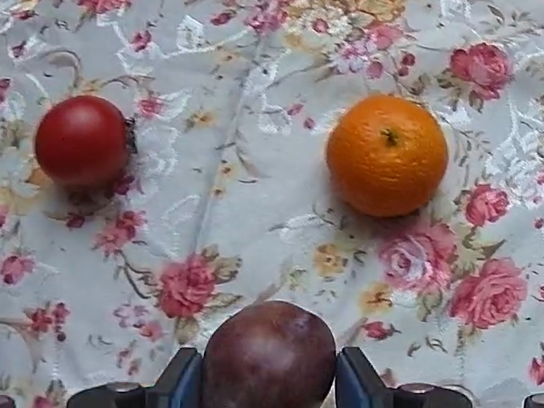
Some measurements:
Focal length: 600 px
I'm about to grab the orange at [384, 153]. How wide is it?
Looks like 3.8 centimeters.
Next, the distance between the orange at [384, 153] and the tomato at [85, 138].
It comes to 10.0 centimeters.
